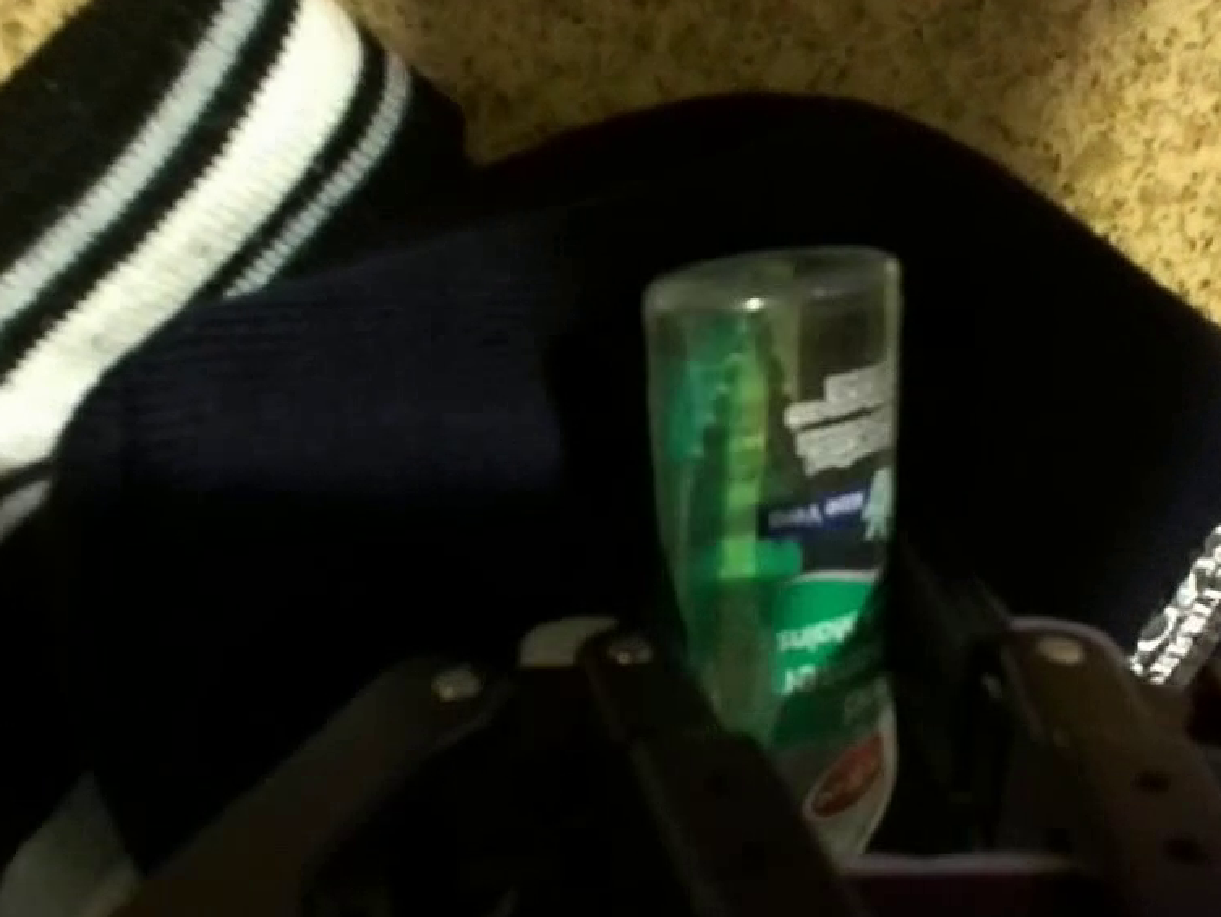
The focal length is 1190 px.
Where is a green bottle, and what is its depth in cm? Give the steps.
Pixel: (761, 447)
Opposite edges: (663, 553), (886, 553)
Size in the image = 886 − 663 = 223 px
Physical size ≈ 2.8 cm
Depth = focal length × physical size ÷ size in the image = 1190 × 2.8 ÷ 223 = 14.9 cm
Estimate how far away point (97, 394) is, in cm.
17.8
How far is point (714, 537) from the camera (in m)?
0.148
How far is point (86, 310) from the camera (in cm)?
17.8
